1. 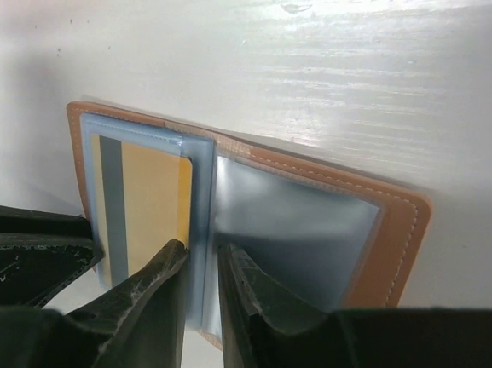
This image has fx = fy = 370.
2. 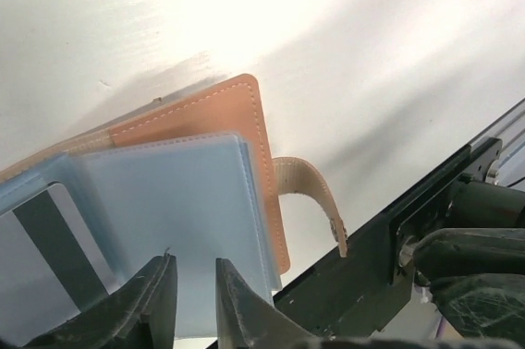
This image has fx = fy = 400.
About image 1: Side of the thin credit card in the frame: left.
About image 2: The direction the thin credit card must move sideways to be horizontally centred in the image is right.
